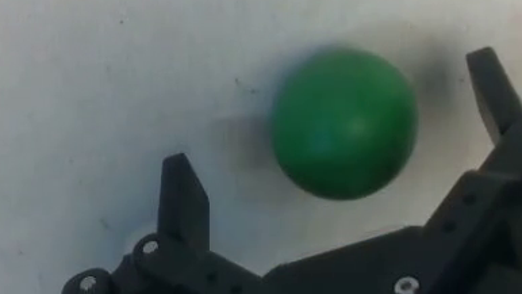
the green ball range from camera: 0.217 meters
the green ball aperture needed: 0.040 meters
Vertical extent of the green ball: 0.039 meters
